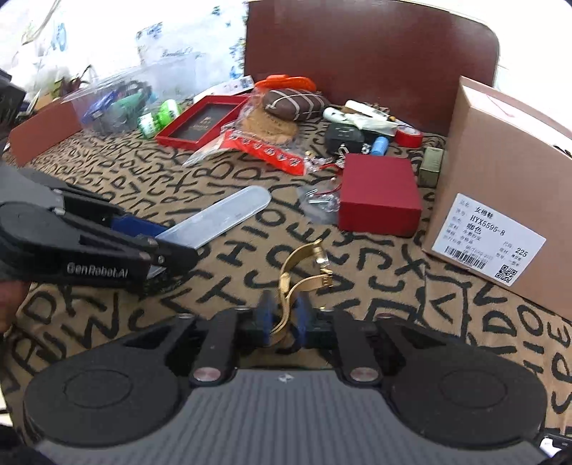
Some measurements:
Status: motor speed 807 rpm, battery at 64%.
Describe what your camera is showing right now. A table covered in a leopard-print cloth holds a curved gold-coloured item, a red box, a cardboard box with a label and assorted clutter, with black gripper parts in the foreground.
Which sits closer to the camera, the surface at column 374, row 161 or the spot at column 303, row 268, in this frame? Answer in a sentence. That's the spot at column 303, row 268.
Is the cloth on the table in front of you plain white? No, it's leopard print.
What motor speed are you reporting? 807 rpm
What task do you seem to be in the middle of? I seem to be reaching toward a small curved gold-coloured object on a cluttered table, perhaps to pick it up.
